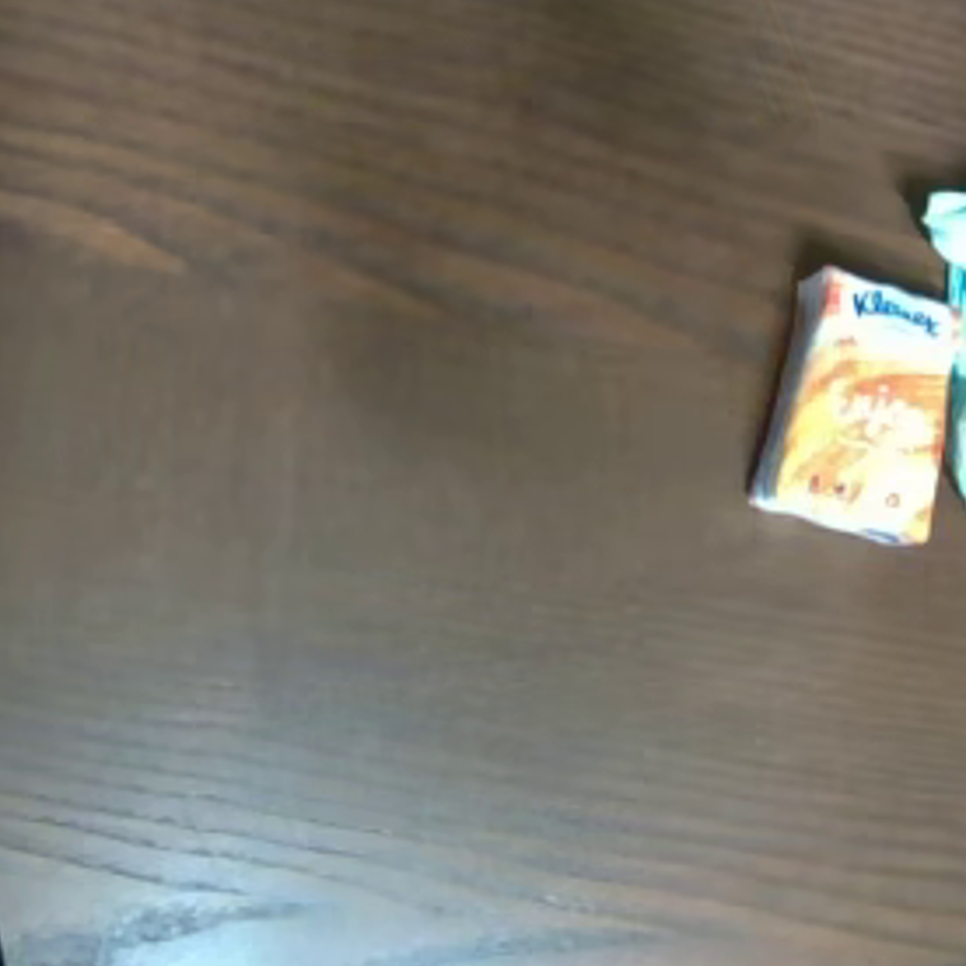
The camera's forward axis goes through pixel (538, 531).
so where's the orange packet relative to the camera? x, y, z please, in centimetres, axes x forward, y left, z up.
33.3, -9.2, 2.7

